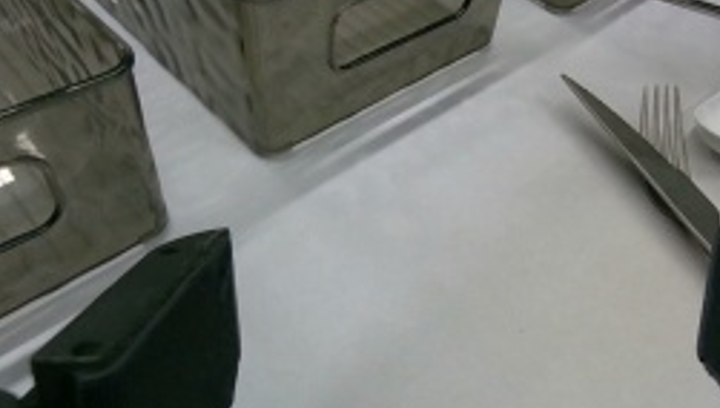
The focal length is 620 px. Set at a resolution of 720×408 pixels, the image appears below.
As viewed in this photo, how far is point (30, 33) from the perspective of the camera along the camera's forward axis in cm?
26.6

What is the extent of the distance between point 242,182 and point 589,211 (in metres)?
0.15

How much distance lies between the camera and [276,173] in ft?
0.86

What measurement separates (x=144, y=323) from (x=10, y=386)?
15.6cm

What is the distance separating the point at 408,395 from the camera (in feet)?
0.66

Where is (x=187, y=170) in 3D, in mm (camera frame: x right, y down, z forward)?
(-70, -13, 262)

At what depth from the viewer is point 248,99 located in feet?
0.82

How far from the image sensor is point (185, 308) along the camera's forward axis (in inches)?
3.15

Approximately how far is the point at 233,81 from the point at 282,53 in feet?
0.09

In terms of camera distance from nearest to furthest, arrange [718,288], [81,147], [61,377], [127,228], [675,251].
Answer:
[61,377] < [718,288] < [81,147] < [127,228] < [675,251]

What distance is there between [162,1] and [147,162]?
0.09 meters

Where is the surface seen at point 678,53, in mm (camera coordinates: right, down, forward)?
(184, -87, 343)

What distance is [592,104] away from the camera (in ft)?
0.92

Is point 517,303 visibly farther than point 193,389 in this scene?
Yes

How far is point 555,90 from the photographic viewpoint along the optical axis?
312mm

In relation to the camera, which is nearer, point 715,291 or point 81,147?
point 715,291

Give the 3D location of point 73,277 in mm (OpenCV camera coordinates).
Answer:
(-97, 25, 221)

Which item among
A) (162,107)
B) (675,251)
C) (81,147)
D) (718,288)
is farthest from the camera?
(162,107)

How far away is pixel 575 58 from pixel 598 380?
0.19 metres

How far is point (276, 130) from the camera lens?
26.0 centimetres

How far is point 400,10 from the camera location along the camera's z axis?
292 mm

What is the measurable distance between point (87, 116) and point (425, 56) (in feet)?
0.53

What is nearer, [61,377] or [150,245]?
[61,377]
